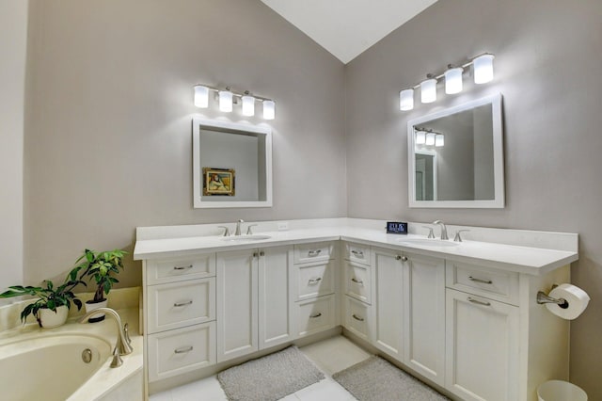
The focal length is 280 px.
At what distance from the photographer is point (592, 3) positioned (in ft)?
4.71

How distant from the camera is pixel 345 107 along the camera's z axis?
3.05 m

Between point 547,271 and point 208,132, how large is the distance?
2.30 m

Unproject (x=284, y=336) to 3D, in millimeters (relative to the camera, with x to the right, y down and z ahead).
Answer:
(-120, 988, 2008)

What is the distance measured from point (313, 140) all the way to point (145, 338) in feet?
7.03

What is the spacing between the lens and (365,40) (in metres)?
2.68

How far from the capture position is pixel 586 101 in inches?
56.9

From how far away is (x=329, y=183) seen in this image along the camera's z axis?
9.62ft

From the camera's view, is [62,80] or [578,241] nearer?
[578,241]

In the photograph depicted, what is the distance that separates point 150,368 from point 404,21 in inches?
125

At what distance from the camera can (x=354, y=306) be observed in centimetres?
216

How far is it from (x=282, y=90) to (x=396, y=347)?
2330 millimetres

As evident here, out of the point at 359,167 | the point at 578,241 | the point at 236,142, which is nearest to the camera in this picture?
the point at 578,241

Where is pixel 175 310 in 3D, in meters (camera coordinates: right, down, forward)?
(-0.75, 0.65, 1.65)

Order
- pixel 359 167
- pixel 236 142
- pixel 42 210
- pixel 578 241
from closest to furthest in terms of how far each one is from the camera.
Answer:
pixel 578 241 → pixel 42 210 → pixel 236 142 → pixel 359 167

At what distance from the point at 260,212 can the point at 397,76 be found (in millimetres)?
1737

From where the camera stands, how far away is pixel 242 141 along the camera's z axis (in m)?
2.43

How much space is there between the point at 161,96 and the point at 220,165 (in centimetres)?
67

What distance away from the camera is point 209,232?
227cm

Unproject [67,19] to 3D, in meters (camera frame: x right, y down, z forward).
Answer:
(-1.55, -1.20, 1.83)

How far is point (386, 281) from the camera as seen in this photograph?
6.15 feet

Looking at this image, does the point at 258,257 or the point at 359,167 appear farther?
the point at 359,167

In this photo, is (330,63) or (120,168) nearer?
(120,168)
